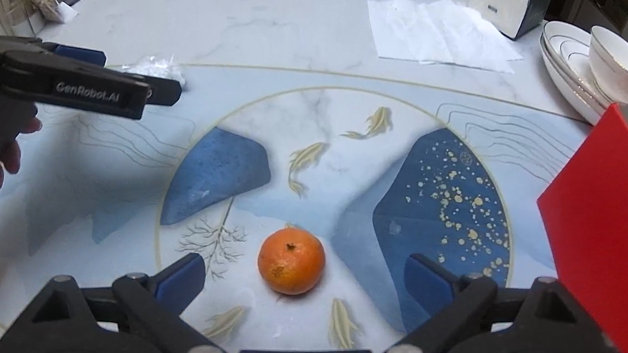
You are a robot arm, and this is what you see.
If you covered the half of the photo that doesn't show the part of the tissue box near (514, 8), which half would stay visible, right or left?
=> Right.
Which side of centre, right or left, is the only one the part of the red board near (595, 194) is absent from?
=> Left.
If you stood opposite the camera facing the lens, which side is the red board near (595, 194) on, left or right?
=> Left.
